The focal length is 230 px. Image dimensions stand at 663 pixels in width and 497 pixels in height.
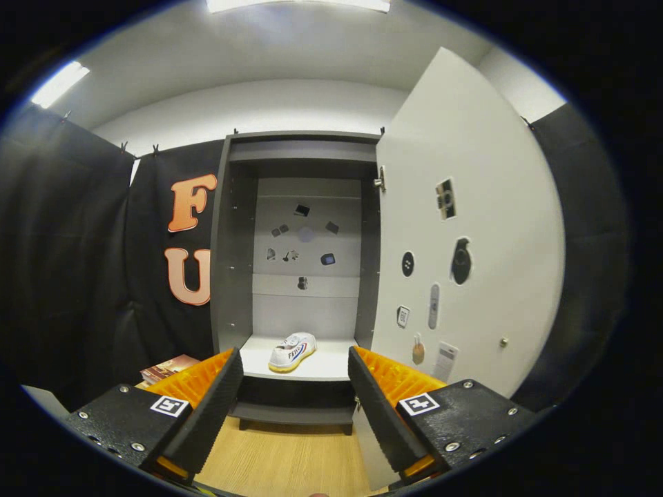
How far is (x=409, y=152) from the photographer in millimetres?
329

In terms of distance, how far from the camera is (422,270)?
0.296 meters

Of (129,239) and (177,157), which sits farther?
(177,157)

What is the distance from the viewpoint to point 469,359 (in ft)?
0.539

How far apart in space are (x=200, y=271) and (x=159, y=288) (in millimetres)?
271

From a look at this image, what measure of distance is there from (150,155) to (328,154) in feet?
3.669

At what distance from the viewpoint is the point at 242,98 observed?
4.129 feet

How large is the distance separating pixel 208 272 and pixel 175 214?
14.50 inches

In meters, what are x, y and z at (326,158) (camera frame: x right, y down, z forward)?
(-0.006, -0.240, 0.488)

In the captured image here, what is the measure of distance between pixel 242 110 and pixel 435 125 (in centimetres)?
155.6

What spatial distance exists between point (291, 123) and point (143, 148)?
3.523 ft

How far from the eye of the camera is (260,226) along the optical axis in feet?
2.345

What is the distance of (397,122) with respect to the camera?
1.178 feet

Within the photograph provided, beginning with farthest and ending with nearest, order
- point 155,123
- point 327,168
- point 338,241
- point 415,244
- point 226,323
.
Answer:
point 155,123
point 338,241
point 327,168
point 226,323
point 415,244

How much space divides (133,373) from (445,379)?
128.0cm

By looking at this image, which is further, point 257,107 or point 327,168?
point 257,107

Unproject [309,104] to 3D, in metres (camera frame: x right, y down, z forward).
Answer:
(-0.105, -1.181, 1.302)

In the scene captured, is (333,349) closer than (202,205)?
Yes

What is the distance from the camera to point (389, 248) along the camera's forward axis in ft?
1.391

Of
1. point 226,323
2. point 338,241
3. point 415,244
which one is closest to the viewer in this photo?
point 415,244

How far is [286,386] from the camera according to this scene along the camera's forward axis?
1.931 feet

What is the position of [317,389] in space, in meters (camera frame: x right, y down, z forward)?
(-0.026, 0.507, 0.581)

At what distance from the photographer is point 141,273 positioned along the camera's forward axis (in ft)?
2.640
